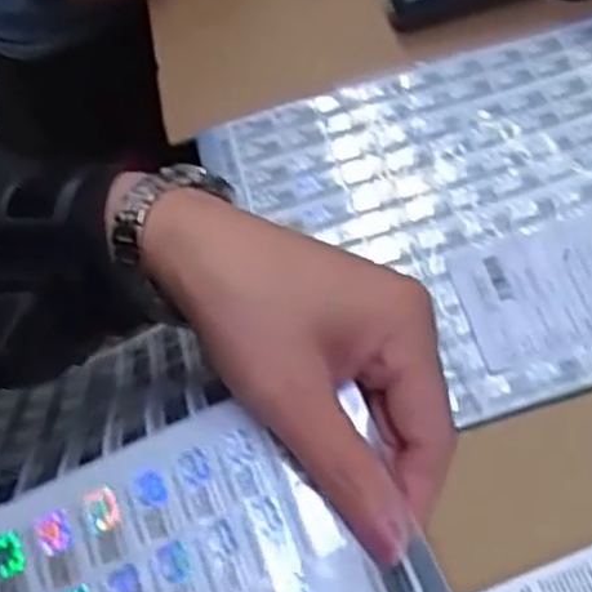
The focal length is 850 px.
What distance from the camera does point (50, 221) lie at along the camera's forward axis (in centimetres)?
32.7

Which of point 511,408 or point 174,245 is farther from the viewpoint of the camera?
point 511,408

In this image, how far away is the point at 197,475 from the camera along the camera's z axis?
1.021ft

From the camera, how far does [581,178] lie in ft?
1.517

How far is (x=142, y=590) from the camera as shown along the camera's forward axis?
0.299 meters

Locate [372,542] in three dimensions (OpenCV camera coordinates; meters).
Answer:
(0.026, 0.080, 0.296)

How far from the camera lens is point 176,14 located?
0.584m

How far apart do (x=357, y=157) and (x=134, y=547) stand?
26.5 centimetres

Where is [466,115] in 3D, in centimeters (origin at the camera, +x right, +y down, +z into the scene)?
(10.3, -10.9, 49.7)

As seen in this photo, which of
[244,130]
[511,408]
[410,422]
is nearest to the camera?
[410,422]

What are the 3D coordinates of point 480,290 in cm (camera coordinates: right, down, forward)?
(9.8, -0.3, 44.3)

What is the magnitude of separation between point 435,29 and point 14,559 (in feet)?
1.266

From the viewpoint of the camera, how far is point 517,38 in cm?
51.9

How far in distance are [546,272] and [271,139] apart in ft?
0.601

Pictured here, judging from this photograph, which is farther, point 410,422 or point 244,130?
point 244,130

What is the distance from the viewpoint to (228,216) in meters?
0.316

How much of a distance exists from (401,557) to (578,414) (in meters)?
0.252

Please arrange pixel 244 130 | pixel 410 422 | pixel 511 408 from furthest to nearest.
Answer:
pixel 244 130
pixel 511 408
pixel 410 422

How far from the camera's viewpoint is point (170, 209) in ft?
1.029

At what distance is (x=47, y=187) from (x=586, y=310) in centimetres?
26.5

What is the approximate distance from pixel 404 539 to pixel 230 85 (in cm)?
37.3

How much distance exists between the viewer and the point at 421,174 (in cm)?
48.3

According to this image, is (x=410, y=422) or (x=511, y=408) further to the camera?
(x=511, y=408)
